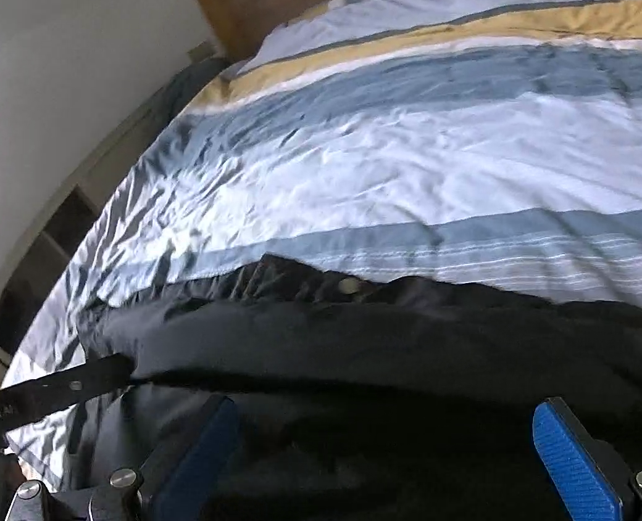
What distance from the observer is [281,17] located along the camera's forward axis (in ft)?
4.793

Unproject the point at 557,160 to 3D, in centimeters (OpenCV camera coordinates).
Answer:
(31.1, -14.3, 42.8)

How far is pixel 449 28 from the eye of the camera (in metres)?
0.932

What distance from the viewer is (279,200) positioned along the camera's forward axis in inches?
24.92

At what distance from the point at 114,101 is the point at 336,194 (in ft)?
5.475

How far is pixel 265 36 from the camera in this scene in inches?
61.29

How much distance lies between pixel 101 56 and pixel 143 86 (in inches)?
12.35

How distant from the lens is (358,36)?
1.107m

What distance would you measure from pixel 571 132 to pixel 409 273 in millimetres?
346

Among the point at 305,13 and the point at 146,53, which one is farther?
the point at 146,53

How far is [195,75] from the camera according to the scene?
1.608 m

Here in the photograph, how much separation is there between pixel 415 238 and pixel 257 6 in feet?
5.203

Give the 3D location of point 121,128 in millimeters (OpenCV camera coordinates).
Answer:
(-1046, -681, 1677)

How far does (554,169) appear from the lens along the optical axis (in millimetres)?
418

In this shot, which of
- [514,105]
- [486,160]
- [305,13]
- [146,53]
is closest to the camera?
[486,160]

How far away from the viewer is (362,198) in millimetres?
538

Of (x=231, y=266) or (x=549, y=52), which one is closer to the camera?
(x=231, y=266)
